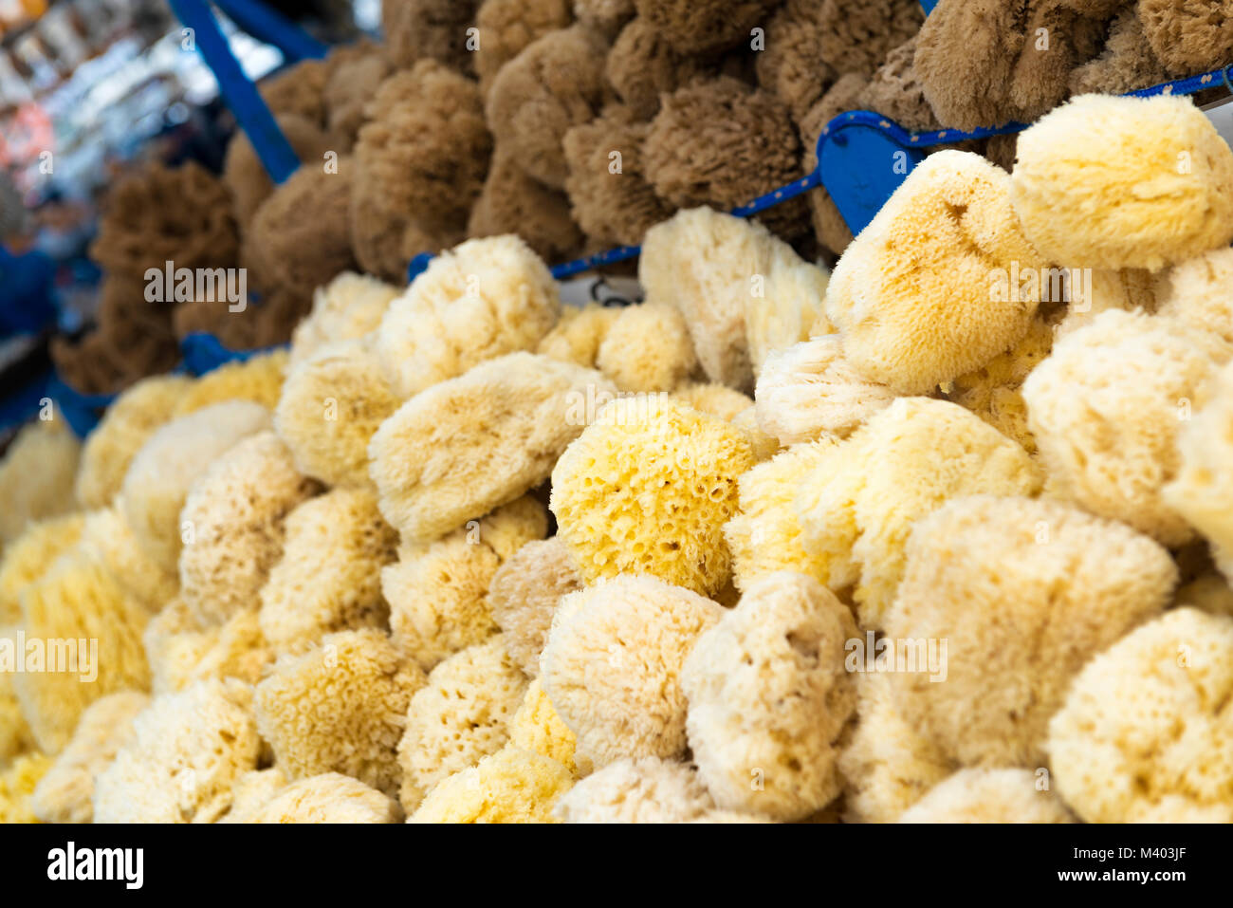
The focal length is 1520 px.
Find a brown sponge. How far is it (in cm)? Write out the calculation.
Pixel: (547, 99)
Endpoints: (519, 163), (580, 26)
Size in pixels = √((580 - 519)² + (163 - 26)²) = 150 px
True size ≈ 11.5 cm
Distance = focal length · true size / size in pixels = 1520 · 11.5 / 150 = 116.5 cm
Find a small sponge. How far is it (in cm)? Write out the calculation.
Pixel: (772, 697)
Endpoints: (757, 810), (787, 571)
Size in pixels = √((787 - 757)² + (810 - 571)²) = 241 px
True size ≈ 10.8 cm
Distance = focal length · true size / size in pixels = 1520 · 10.8 / 241 = 68.1 cm
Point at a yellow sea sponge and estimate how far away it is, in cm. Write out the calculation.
Pixel: (1012, 616)
Endpoints: (913, 727), (1104, 522)
Size in pixels = √((1104 - 913)² + (727 - 522)²) = 280 px
True size ≈ 11.6 cm
Distance = focal length · true size / size in pixels = 1520 · 11.6 / 280 = 63.0 cm
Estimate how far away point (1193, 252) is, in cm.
71.7
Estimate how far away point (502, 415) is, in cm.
99.4
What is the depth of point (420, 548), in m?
1.03
